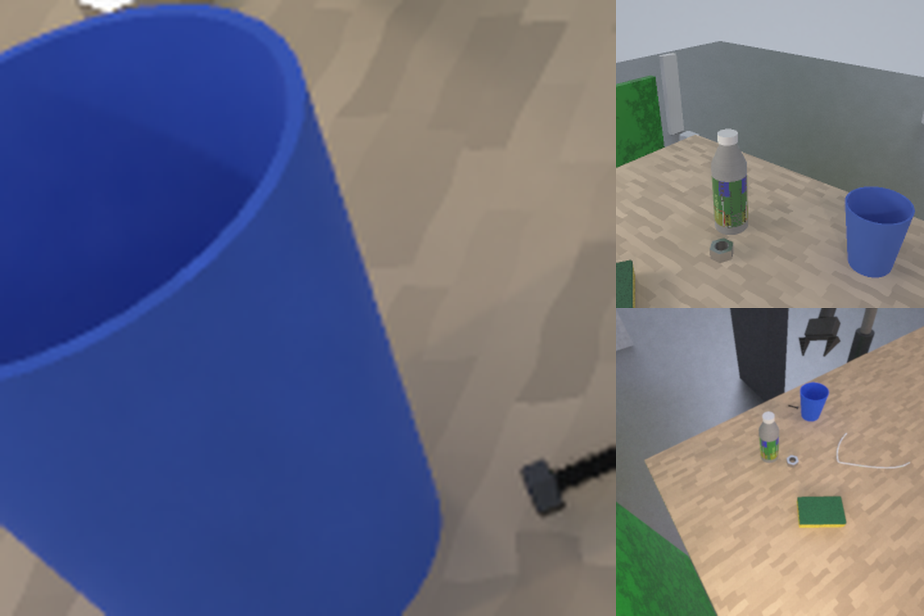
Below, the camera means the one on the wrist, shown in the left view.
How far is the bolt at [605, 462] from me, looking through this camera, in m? That's 0.348 meters.
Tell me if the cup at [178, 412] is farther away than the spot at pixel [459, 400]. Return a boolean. False
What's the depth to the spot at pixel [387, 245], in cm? 43.0 centimeters.
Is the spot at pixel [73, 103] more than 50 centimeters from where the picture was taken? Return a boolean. False
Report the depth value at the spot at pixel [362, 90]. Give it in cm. It's about 47.9 centimeters away.
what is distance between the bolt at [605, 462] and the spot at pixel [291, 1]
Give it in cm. About 21.6 centimeters apart.
